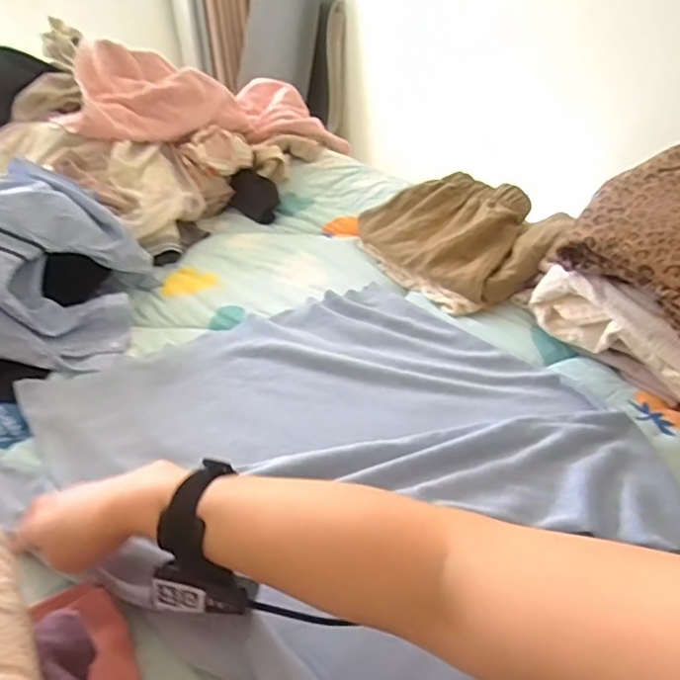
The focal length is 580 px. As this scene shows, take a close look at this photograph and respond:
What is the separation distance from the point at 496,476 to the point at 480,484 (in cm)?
1.8

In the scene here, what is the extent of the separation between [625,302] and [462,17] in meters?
1.537

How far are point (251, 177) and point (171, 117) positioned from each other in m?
0.173

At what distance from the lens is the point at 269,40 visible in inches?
88.72

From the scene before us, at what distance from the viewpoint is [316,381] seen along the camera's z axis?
654mm

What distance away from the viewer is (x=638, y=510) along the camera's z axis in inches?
18.92

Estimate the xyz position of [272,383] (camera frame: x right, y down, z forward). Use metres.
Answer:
(-0.077, 0.050, 0.654)

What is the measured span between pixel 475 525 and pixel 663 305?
0.401 m

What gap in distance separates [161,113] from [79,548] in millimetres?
843

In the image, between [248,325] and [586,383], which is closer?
[586,383]

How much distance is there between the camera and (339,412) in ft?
2.027

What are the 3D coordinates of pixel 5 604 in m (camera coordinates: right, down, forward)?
(-0.183, 0.145, 0.317)

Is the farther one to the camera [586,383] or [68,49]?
[68,49]

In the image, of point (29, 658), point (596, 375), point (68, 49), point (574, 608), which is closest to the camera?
point (574, 608)

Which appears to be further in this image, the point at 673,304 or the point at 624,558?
the point at 673,304

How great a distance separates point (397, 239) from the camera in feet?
2.849

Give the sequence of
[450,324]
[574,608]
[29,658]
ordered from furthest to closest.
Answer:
1. [450,324]
2. [29,658]
3. [574,608]

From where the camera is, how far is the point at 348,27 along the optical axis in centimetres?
222.4

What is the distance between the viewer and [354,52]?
7.518ft

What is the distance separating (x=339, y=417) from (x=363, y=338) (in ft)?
0.453

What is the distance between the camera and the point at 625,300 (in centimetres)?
62.8

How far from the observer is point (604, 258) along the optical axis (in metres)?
0.600

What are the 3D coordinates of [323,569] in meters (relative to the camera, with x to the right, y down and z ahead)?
(-0.009, 0.129, 0.325)
